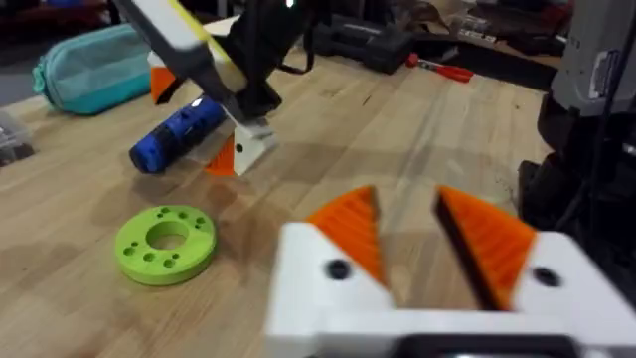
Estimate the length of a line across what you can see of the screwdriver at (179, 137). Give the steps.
Real span: about 4.8 cm
Opposite edges: (165, 119), (188, 149)
Span in the image = sqrt((188 - 165)^2 + (149 - 119)^2) = 38 px
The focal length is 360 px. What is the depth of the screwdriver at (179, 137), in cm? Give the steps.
Distance from the camera = focal length * real span / span in the image = 360 * 4.8 / 38 = 45.5 cm
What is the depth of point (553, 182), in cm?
42.2
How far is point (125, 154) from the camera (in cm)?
46.8
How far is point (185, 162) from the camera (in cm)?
46.9
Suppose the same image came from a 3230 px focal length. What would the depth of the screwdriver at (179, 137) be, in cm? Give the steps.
Distance from the camera = focal length * real span / span in the image = 3230 * 4.8 / 38 = 408.0 cm
